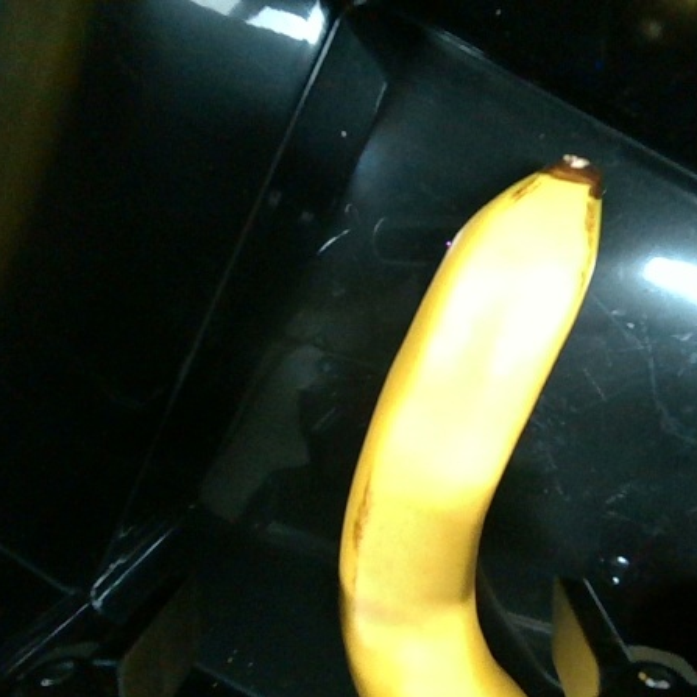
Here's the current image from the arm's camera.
Question: Panning which way, left or right, would carry the banana near (x=456, y=470) out of view before it ever reaches the centre?
Answer: Left.

Question: Were the photo reflected across its horizontal midline, where would the banana near (x=456, y=470) end up, left or right?
Answer: Right.

